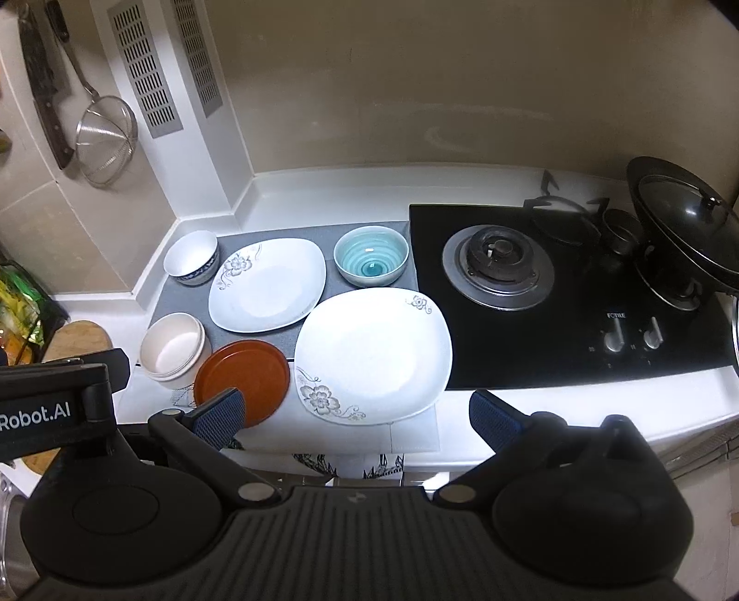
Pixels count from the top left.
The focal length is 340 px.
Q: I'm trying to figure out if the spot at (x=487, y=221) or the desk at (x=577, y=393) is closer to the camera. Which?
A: the desk at (x=577, y=393)
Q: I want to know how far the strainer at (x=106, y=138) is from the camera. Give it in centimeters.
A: 39.6 cm
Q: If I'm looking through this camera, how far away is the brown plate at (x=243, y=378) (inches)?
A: 18.7 in
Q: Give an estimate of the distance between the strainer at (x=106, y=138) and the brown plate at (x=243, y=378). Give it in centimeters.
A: 45.2 cm
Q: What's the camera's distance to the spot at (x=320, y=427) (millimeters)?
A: 421 mm
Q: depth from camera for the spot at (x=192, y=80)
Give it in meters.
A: 0.465 m
